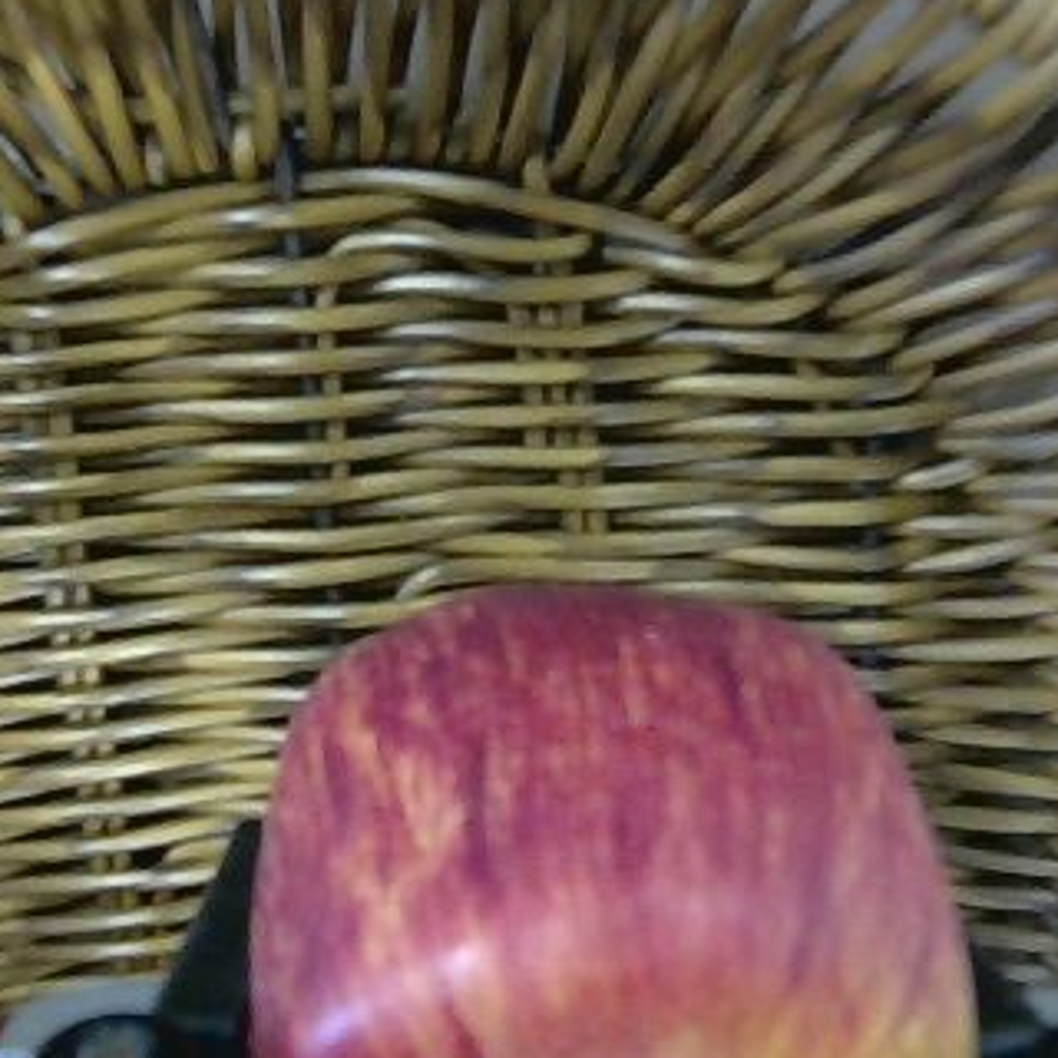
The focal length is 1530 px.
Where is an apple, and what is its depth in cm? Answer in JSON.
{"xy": [610, 934], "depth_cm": 10.9}
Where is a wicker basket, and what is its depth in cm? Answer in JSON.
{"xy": [170, 233], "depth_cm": 20.5}
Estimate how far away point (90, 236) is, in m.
0.205
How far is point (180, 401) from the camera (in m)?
0.211
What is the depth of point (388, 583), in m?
0.216
